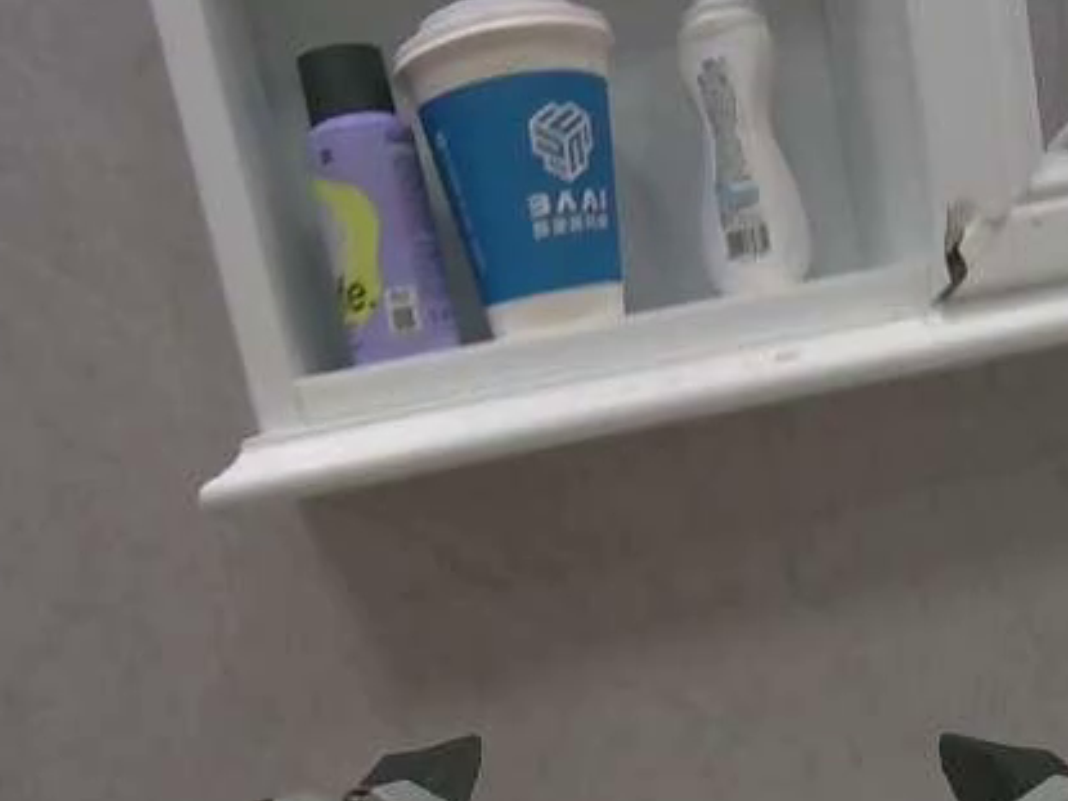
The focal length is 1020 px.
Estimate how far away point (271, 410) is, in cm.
39.2
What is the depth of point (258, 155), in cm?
41.4
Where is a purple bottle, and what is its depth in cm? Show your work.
Pixel: (361, 240)
Edge pixels: (340, 46), (406, 356)
Span in pixels = √((406 - 340)² + (356 - 46)²) = 317 px
True span ≈ 11.9 cm
Distance from the camera = focal length · true span / span in pixels = 1020 · 11.9 / 317 = 38.3 cm
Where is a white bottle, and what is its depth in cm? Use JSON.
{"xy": [734, 122], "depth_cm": 42.9}
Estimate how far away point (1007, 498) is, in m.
0.546
